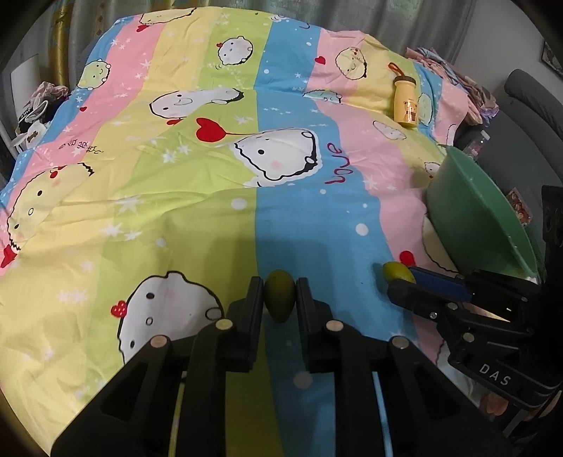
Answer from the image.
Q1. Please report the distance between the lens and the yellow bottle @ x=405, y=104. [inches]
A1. approx. 16.3 in

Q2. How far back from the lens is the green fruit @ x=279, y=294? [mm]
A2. approx. 113 mm

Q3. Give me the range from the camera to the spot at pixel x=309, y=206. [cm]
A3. approx. 18.4 cm

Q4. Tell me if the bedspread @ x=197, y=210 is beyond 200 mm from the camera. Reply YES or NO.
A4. NO

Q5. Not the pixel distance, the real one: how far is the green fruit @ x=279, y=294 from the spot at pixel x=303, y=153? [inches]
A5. approx. 7.1 in

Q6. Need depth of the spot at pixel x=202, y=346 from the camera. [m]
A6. approx. 0.065 m

